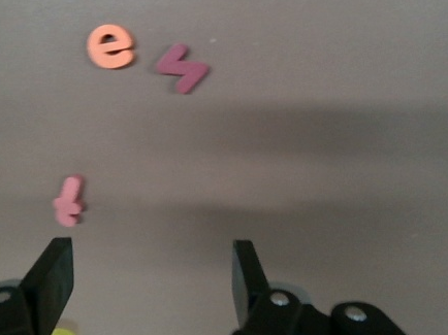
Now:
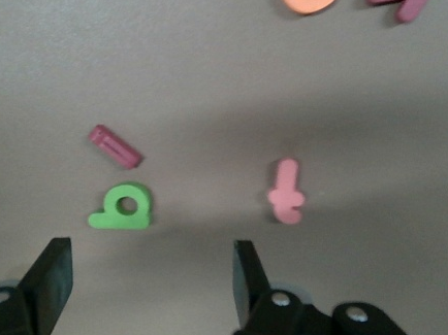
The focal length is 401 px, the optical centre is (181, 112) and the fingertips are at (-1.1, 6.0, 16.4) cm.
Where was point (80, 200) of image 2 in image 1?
out of view
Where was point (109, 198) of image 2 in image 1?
out of view
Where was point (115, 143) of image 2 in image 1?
out of view
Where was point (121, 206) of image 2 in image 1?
out of view
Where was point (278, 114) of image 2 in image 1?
[75, 139]
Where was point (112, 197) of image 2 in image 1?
out of view
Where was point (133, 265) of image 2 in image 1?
out of view
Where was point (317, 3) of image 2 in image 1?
[114, 62]
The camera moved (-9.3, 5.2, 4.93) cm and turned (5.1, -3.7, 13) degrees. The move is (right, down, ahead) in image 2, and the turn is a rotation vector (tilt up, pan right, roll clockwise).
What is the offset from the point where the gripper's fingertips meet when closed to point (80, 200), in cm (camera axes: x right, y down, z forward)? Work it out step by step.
Match in image 1: out of view, so can't triangulate
Estimated depth ≈ 22.0 cm
Right of the camera = (x − centre x) × depth ÷ focal length = (80 − 181) × 22.0 ÷ 401 = -5.5 cm
Down from the camera = (y − centre y) × depth ÷ focal length = (200 − 112) × 22.0 ÷ 401 = 4.8 cm
From the fingertips = (right, down, depth) − fingertips = (-5.5, 4.8, 22.0) − (-1.1, 6.0, 16.4) = (-4.4, -1.2, 5.6) cm
Between the fingers? no
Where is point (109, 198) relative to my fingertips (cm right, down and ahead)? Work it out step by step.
Match in image 1: out of view, so can't triangulate
Estimated depth ≈ 21.0 cm
Right of the camera = (x − centre x) × depth ÷ focal length = (109 − 181) × 21.0 ÷ 401 = -3.8 cm
Down from the camera = (y − centre y) × depth ÷ focal length = (198 − 112) × 21.0 ÷ 401 = 4.5 cm
From the fingertips = (right, down, depth) − fingertips = (-3.8, 4.5, 21.0) − (-1.1, 6.0, 16.4) = (-2.7, -1.5, 4.6) cm
Between the fingers? no
